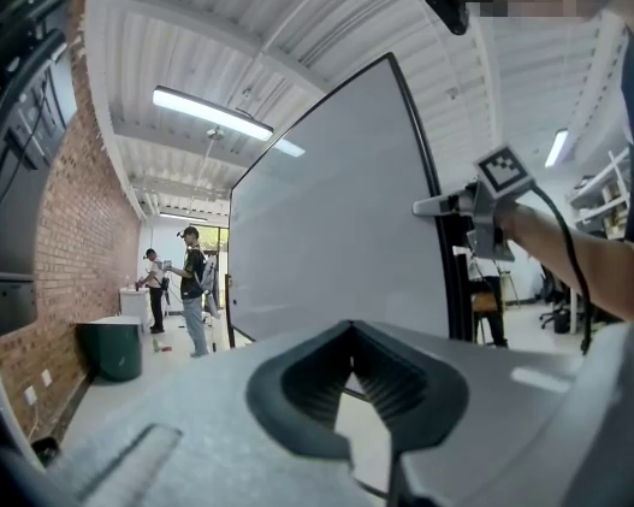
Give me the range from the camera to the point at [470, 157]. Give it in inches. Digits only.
78.0

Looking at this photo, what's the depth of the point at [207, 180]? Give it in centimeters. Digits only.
256.3

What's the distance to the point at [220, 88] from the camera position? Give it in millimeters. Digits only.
1141

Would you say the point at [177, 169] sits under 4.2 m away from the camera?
yes

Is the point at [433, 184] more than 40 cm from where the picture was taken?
no

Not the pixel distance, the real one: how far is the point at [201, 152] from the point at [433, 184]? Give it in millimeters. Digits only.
2444

